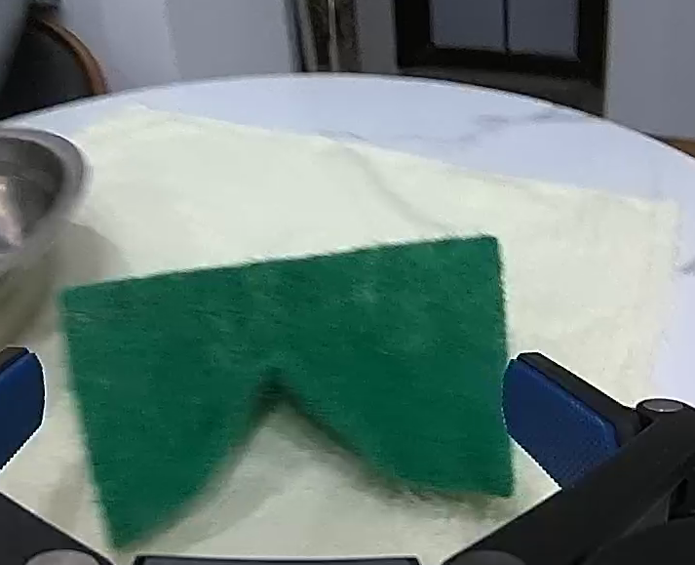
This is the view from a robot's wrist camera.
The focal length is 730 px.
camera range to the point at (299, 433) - 20.5 cm
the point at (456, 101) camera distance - 40.4 cm
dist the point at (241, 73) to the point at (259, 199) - 49.6 cm
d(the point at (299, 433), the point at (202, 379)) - 3.2 cm
